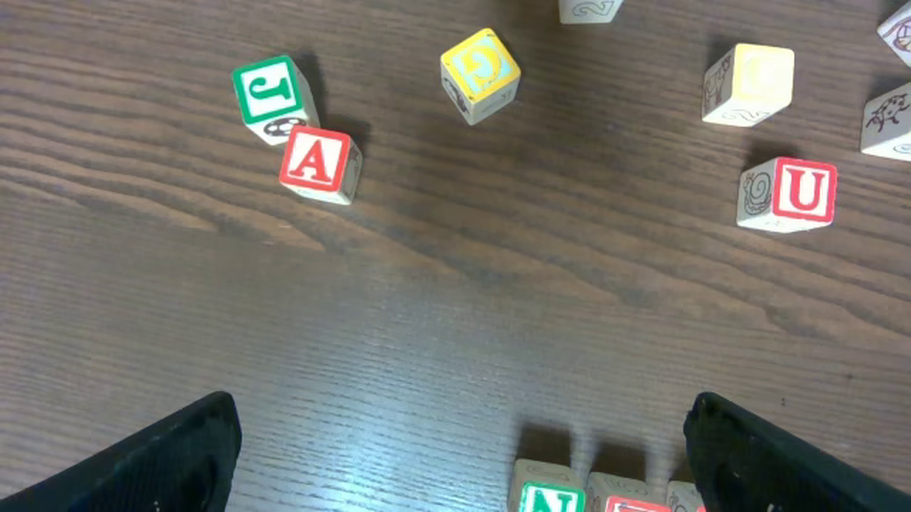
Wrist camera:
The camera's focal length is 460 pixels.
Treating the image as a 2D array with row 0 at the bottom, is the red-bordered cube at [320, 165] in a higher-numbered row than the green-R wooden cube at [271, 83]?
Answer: no
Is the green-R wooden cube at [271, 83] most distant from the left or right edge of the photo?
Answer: right
